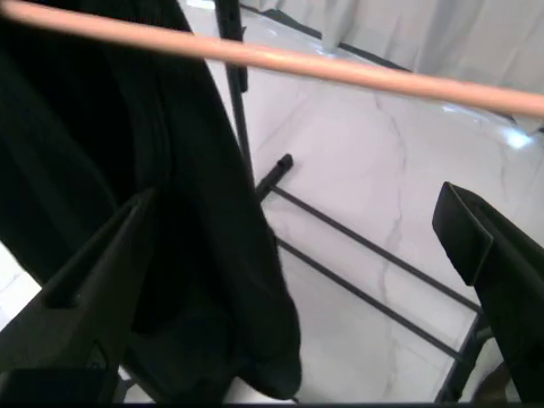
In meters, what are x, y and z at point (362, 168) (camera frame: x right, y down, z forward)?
(0.300, -0.119, 1.220)

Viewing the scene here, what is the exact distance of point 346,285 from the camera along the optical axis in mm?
1023

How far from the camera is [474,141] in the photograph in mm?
1255

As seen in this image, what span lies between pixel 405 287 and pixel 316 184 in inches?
16.27

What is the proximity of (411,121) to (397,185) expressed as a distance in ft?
0.933

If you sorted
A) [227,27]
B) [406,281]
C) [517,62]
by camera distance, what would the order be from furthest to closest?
1. [517,62]
2. [406,281]
3. [227,27]

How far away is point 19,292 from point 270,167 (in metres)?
0.834

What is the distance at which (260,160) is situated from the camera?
4.109ft

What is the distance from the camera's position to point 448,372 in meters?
0.904

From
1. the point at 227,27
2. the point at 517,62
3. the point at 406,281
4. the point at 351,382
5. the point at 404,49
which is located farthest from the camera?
the point at 404,49

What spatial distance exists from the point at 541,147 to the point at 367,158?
59.0cm

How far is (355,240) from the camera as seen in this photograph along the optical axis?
1.090 metres

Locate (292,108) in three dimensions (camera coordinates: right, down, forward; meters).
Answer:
(0.079, -0.356, 1.366)

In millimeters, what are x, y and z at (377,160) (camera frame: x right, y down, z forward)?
(357, -147, 1233)

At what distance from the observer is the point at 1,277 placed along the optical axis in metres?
1.058

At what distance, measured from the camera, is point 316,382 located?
90.9cm

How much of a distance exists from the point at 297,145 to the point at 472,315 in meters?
0.737

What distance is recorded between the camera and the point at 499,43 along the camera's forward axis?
1.153 m

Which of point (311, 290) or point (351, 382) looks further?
point (311, 290)

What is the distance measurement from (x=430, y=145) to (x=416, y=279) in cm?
49.3

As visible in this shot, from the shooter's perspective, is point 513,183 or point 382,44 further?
point 382,44

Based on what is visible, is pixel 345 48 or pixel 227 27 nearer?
pixel 227 27

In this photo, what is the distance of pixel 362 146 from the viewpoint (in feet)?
4.153
